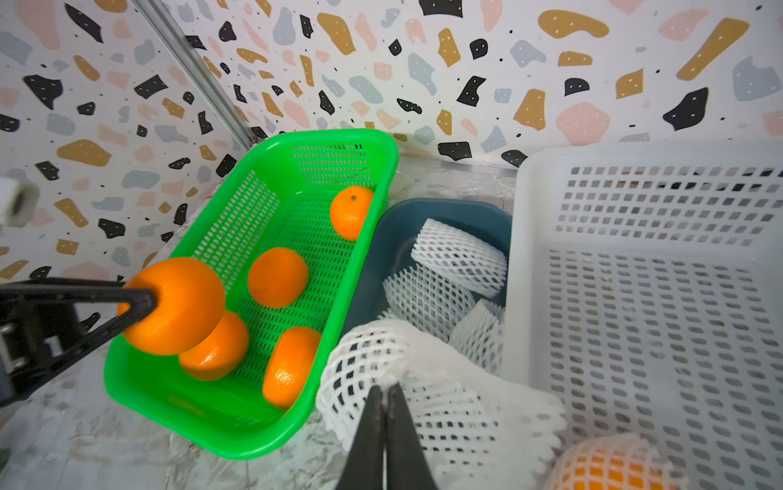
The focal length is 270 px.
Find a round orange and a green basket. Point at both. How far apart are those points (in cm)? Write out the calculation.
Round orange: at (349, 210), depth ≈ 36.9 cm
Green basket: at (267, 210), depth ≈ 46.4 cm
Offset across the image ≈ 15.1 cm
Depth offset = 46.4 - 36.9 = 9.5 cm
Straight-line distance = √(offset across the image² + depth offset²) = √(15.1² + 9.5²) = 17.8 cm
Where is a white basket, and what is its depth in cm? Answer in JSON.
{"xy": [642, 329], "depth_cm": 26.1}
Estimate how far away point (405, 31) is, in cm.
36.4
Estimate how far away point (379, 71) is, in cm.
41.9
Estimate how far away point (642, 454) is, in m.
0.18
